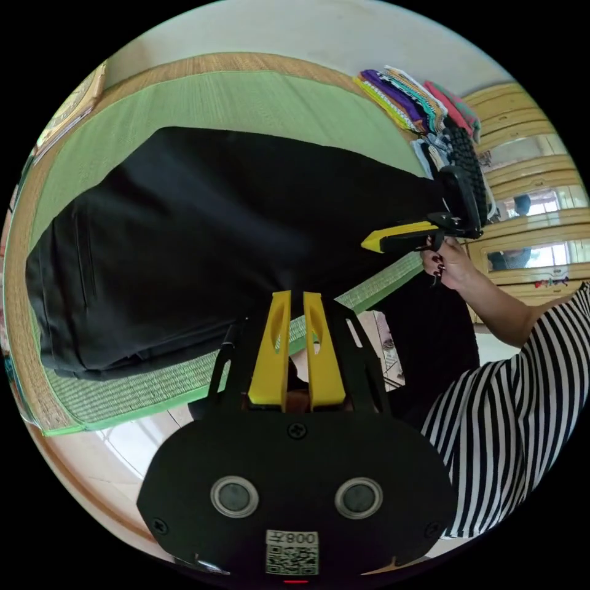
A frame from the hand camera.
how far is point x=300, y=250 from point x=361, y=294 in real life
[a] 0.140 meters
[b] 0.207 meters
a
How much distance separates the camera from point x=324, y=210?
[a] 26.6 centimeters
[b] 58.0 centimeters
a
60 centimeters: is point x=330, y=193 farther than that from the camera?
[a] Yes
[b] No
b
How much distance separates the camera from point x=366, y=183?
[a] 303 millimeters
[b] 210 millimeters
a
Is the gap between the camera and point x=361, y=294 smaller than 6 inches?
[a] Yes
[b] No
b
